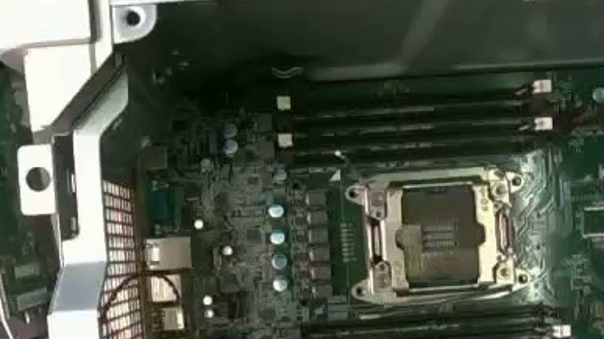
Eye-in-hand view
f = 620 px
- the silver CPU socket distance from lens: 13.8 inches
